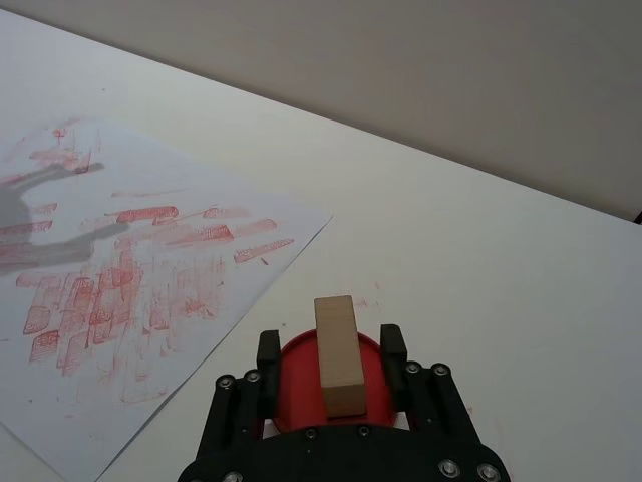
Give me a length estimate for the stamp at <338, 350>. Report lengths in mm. 46 mm
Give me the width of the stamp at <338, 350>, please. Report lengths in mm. 16 mm
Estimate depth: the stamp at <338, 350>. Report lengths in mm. 149 mm
